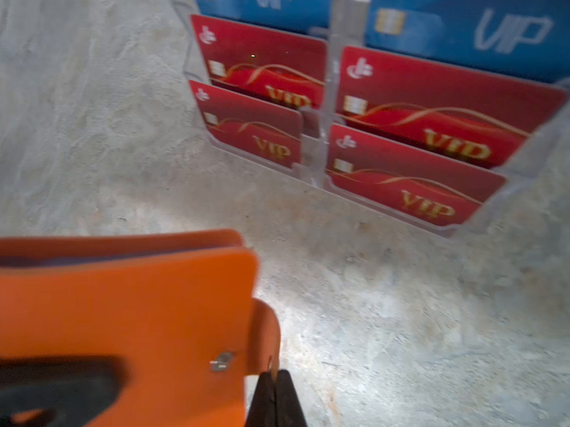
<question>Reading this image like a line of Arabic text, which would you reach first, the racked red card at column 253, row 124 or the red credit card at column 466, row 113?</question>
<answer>the red credit card</answer>
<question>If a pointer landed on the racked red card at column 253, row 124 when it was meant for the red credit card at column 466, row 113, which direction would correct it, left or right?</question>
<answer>right</answer>
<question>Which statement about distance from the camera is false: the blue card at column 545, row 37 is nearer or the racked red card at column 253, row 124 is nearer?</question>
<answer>the racked red card is nearer</answer>
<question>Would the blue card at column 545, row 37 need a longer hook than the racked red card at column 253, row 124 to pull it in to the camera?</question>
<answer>no</answer>
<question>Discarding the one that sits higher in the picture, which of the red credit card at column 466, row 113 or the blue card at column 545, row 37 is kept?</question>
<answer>the red credit card</answer>
